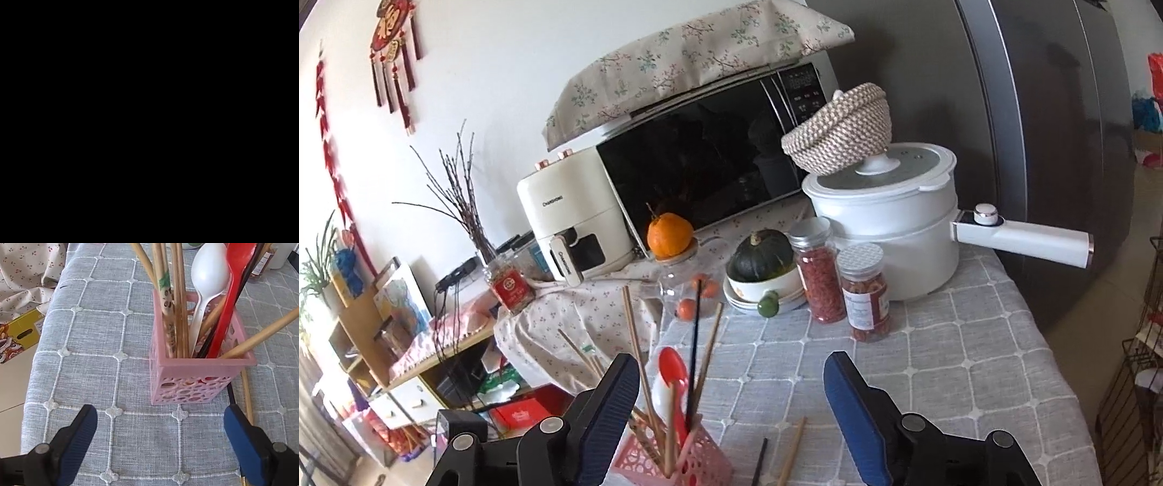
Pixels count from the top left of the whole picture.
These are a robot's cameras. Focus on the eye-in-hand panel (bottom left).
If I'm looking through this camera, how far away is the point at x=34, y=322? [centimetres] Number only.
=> 52
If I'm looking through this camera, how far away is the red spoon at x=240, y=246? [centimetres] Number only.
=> 13
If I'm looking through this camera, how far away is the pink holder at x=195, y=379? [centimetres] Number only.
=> 16
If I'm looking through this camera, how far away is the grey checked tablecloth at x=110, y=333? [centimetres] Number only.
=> 25
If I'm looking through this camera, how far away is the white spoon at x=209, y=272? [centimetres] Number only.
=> 14
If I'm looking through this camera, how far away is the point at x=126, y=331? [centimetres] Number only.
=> 26
